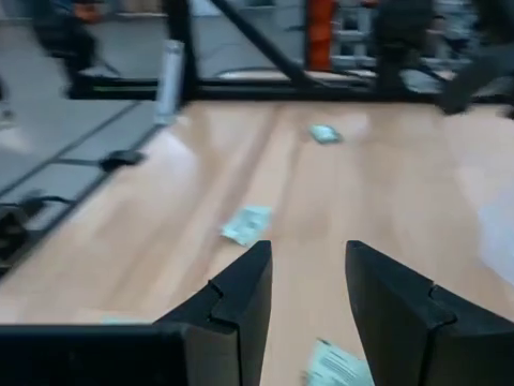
How far is the loose sachet at pixel <336, 368> from where the fingertips are, in cm? Return JSON.
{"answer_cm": 14.8}
